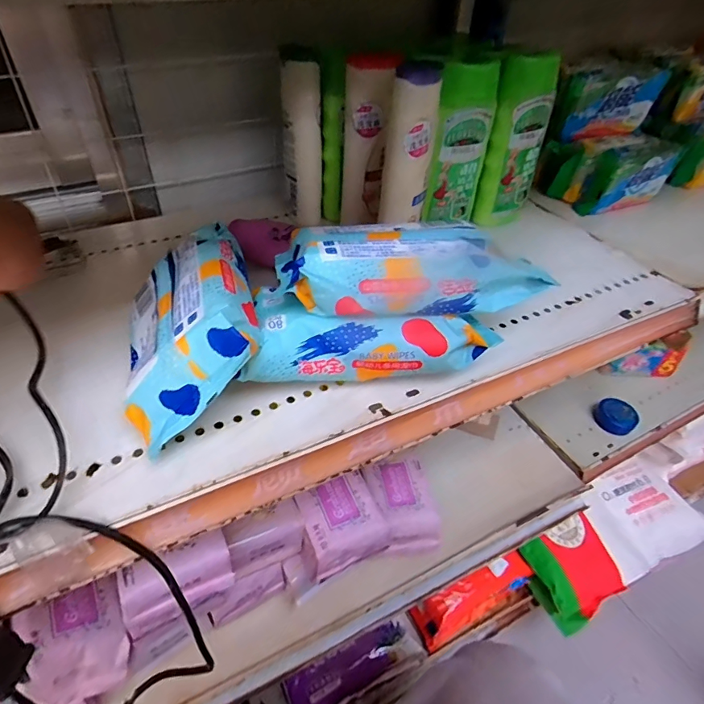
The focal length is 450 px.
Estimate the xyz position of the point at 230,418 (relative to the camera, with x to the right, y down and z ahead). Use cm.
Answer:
(-8.1, 4.3, 29.3)

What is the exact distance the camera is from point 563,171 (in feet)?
1.733

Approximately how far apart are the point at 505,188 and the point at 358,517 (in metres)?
0.365

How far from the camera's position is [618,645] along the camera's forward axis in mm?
869

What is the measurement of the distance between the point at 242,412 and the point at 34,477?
0.125 m

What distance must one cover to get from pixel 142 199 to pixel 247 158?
0.138 m

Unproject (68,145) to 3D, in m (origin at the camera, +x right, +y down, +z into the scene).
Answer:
(-0.322, -0.235, 0.474)

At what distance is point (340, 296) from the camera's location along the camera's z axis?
0.909ft

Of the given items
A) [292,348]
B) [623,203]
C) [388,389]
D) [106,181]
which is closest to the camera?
[292,348]

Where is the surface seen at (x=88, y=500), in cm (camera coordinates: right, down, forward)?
(-14.7, 8.2, 24.4)

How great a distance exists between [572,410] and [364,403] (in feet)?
1.732

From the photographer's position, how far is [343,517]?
1.413ft

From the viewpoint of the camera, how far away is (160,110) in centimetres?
45.9

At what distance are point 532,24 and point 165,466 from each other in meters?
0.755

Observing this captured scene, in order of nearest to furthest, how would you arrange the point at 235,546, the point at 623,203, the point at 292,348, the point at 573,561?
the point at 292,348 → the point at 235,546 → the point at 623,203 → the point at 573,561

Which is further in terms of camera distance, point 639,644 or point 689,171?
point 639,644

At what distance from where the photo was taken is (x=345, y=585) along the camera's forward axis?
482 mm

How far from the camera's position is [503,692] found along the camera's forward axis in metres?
0.382

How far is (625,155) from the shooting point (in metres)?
0.487

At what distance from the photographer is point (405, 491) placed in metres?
0.523

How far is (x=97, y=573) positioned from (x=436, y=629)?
63.6cm

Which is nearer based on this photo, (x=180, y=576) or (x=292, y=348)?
(x=292, y=348)

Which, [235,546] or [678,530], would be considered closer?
[235,546]
